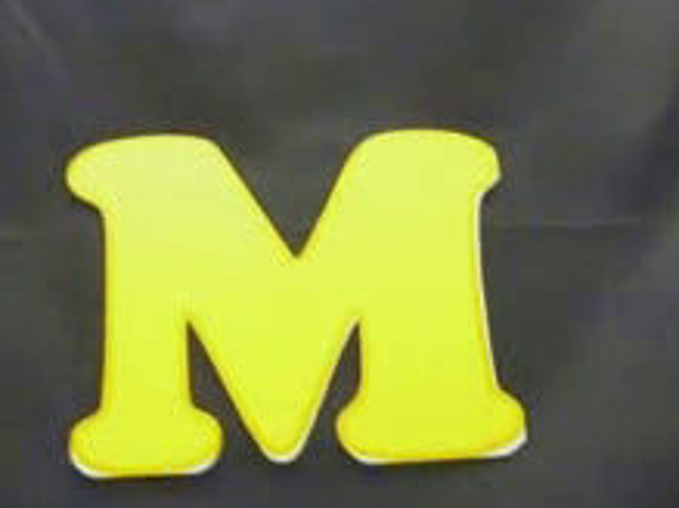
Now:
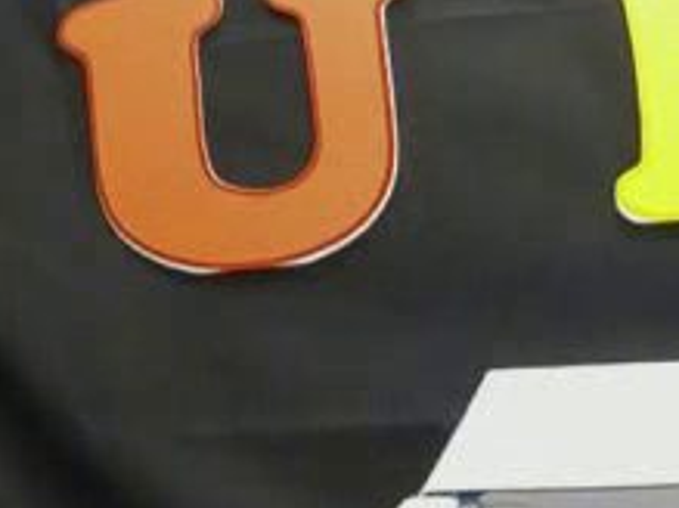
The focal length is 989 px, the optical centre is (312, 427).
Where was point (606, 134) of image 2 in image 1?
[67, 377]
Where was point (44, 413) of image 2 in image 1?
out of view
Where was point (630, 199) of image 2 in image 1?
[85, 451]
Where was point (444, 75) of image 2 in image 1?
out of view
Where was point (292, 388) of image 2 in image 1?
out of view
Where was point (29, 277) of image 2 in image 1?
out of view
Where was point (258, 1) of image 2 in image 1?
out of view
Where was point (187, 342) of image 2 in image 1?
out of view
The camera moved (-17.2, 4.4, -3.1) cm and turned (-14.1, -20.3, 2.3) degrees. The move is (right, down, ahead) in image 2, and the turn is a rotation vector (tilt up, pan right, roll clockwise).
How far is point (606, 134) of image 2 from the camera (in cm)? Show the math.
In image 1: (67, 377)
Lens distortion: too large to triangulate
Estimated depth: about 74.0 cm
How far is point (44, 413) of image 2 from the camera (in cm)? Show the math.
In image 1: out of view, so can't triangulate
Estimated depth: about 86.2 cm
